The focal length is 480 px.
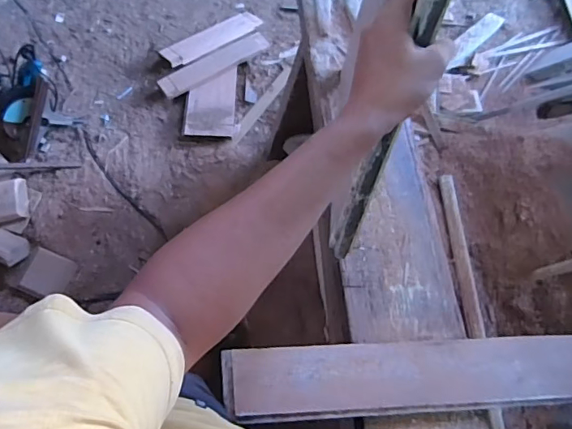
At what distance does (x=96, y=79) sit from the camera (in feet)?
5.53

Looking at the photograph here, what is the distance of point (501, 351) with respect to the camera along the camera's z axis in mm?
834

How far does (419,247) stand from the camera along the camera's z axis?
925 millimetres

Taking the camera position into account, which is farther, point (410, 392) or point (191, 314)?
point (410, 392)

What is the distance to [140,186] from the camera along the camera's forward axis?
1565 mm

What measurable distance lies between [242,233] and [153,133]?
1.35m

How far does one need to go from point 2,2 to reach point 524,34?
210.6 cm

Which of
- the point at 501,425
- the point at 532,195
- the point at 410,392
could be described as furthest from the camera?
the point at 532,195

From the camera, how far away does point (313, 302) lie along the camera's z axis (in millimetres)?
1487

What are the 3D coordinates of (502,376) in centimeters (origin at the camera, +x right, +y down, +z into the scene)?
(32.7, 24.6, 82.7)

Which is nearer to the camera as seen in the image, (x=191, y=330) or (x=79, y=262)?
(x=191, y=330)

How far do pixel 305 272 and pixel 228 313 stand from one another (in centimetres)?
114.2

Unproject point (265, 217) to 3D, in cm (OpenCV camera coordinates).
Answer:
(-1.8, 0.2, 39.4)

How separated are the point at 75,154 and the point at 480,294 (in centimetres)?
130.0

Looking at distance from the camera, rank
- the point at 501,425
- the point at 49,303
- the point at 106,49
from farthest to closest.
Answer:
the point at 106,49 > the point at 501,425 > the point at 49,303

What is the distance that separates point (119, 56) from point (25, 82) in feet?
1.43

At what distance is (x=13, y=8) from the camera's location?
1.74 metres

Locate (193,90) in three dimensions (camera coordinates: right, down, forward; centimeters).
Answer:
(-33.7, -45.0, 168.1)

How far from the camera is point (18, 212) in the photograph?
1397 millimetres

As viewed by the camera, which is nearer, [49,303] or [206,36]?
[49,303]

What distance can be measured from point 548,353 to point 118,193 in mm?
1225

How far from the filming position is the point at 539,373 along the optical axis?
2.732 feet

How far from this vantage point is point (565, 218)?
53.16 inches
